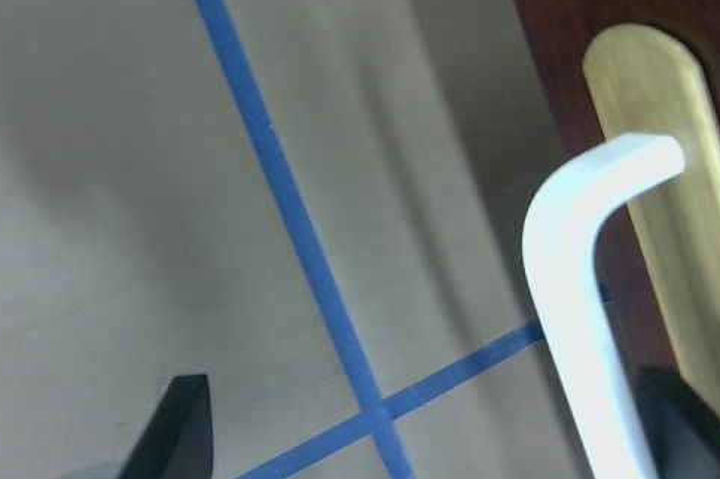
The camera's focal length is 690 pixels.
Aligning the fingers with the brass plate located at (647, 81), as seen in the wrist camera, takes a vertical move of 71 millimeters up.
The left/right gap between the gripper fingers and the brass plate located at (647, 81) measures 44 millimeters right.
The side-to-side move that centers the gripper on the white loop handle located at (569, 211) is 27 millimeters right.
